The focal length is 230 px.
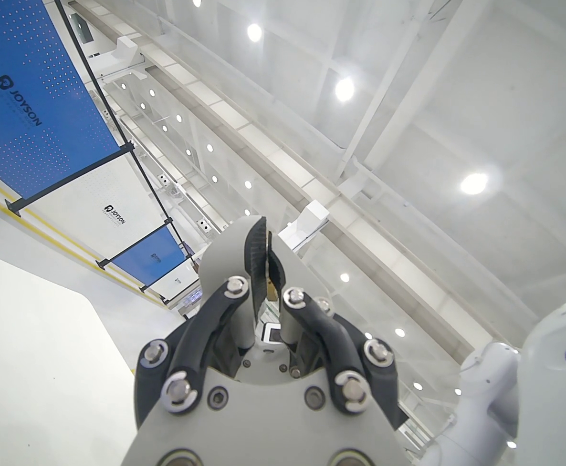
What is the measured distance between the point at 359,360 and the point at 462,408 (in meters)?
0.54

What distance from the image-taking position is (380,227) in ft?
16.65

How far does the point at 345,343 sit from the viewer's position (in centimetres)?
7.5

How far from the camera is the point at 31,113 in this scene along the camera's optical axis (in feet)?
4.14

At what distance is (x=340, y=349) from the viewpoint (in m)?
0.07

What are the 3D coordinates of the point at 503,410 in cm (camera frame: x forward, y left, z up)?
(36.3, -38.9, -31.1)

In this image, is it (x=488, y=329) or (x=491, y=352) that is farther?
(x=488, y=329)

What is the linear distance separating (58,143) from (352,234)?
187.96 inches

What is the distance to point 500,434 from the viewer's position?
1.138ft

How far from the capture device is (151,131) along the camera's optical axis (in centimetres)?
733.9

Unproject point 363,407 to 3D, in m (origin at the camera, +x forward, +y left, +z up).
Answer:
(0.060, -0.022, -0.048)

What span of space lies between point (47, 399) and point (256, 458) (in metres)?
0.41

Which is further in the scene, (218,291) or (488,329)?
(488,329)

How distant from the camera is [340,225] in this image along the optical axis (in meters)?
5.09

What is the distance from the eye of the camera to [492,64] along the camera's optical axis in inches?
96.35

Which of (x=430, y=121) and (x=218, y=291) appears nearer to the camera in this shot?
(x=218, y=291)

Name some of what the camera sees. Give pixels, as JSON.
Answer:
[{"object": "key", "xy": [271, 290]}]

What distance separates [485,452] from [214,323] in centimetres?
55.3
